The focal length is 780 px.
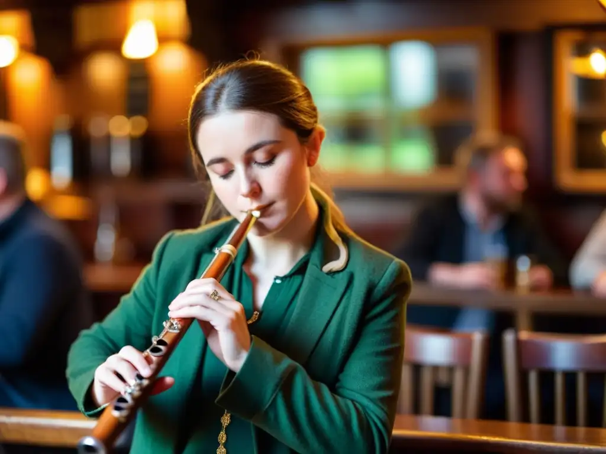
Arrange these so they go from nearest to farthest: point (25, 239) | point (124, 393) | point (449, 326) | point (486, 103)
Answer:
1. point (124, 393)
2. point (25, 239)
3. point (449, 326)
4. point (486, 103)

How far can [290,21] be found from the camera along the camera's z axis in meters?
5.65

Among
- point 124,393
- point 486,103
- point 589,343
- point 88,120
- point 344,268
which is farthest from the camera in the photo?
point 88,120

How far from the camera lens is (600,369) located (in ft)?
6.62

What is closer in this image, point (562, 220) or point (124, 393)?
point (124, 393)

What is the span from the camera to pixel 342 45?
565 cm

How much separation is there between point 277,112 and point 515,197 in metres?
3.09

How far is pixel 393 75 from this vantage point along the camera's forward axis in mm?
5809

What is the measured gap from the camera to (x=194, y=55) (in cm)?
598

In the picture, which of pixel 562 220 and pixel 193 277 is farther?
pixel 562 220

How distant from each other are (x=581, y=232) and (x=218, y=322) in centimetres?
458

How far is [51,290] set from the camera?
2.35 meters

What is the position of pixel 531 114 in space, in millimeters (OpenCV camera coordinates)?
(1555, -767, 5293)

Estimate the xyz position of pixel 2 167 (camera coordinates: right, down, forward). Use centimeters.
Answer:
(-101, -20, 261)

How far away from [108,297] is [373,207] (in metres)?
2.02

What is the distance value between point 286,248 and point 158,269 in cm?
25

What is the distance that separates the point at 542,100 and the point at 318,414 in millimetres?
4495

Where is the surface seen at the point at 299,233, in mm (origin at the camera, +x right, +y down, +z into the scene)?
(-6, 11, 1401)

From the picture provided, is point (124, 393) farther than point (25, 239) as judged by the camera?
No

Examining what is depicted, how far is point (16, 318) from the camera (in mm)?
2260

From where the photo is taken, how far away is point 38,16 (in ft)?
18.3

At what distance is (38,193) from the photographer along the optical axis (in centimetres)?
593

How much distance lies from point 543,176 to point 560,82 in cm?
63
